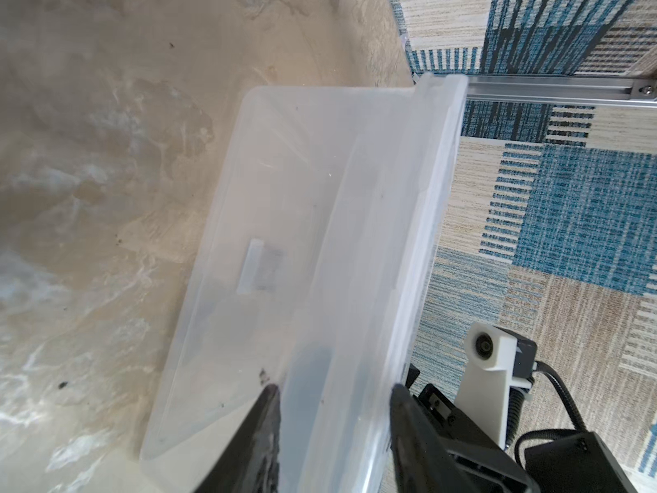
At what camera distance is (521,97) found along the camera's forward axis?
1.528 ft

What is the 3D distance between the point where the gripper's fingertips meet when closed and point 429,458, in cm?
3.6

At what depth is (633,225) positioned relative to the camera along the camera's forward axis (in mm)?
430

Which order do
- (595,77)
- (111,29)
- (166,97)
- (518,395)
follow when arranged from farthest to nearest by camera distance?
(595,77), (518,395), (166,97), (111,29)

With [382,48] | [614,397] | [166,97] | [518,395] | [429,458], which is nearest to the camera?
[429,458]

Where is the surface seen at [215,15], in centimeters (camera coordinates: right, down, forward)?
(-5.0, -9.5, 12.0)

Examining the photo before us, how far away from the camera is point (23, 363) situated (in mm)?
91

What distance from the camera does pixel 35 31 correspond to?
76 mm

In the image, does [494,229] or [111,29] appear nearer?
[111,29]

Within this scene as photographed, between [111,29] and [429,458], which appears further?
[111,29]

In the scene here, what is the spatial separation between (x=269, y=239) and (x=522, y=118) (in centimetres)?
53.7

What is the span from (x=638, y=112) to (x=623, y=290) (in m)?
0.267

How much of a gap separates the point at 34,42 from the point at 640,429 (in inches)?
30.73

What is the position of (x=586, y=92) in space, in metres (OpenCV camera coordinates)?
(0.415, -0.231, 0.422)

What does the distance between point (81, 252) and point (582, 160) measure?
643 millimetres

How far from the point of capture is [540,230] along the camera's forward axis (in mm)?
487

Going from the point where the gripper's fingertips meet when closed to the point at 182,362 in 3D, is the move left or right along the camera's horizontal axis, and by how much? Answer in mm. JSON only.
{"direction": "left", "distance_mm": 77}

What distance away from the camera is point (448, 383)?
1.903ft

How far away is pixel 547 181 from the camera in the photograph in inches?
18.76

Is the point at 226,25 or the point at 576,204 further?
the point at 576,204

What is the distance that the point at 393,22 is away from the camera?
324mm

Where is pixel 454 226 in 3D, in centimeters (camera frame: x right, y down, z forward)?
(25.7, -4.0, 55.1)

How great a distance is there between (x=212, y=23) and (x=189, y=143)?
5.0 centimetres

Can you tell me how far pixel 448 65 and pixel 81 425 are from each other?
596 mm

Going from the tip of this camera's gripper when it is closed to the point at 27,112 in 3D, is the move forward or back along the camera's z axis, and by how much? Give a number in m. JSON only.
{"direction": "back", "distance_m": 0.018}

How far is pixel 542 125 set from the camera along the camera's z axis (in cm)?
47.1

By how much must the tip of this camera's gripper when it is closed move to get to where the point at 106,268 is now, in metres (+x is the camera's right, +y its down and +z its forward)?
(-0.086, -0.041, 0.009)
